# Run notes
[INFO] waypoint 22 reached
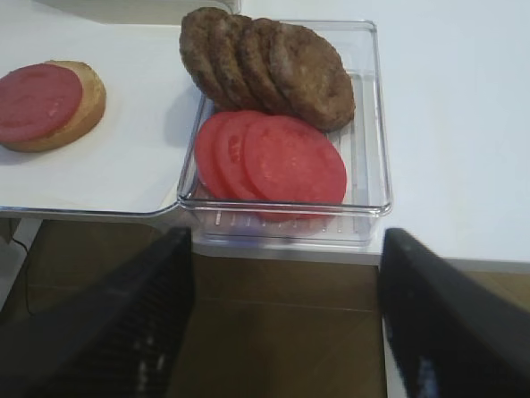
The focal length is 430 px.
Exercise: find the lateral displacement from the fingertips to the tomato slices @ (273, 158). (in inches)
Approximately 0.4 inches to the left.

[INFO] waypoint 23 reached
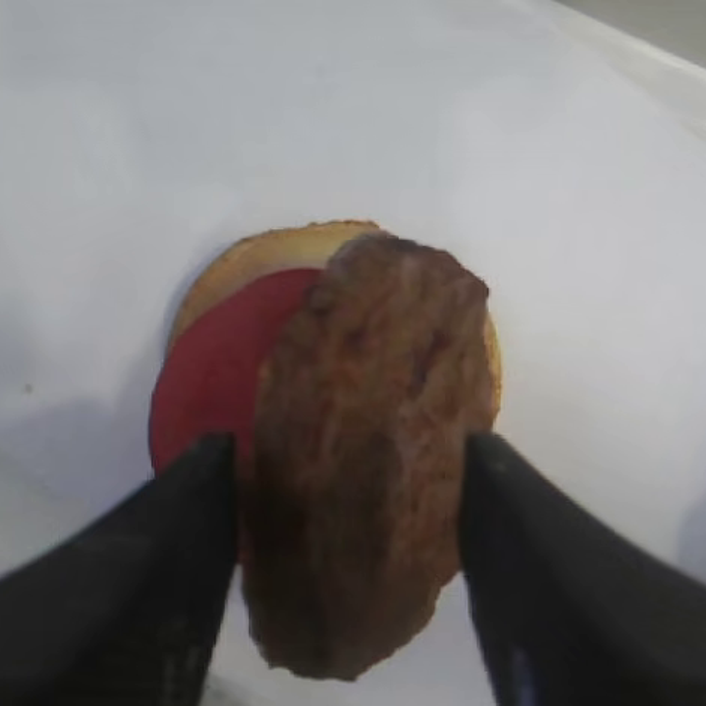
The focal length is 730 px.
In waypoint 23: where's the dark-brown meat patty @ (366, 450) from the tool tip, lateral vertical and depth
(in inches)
Move the gripper 0.1 inches to the right, 0.3 inches up and 0.0 inches back.

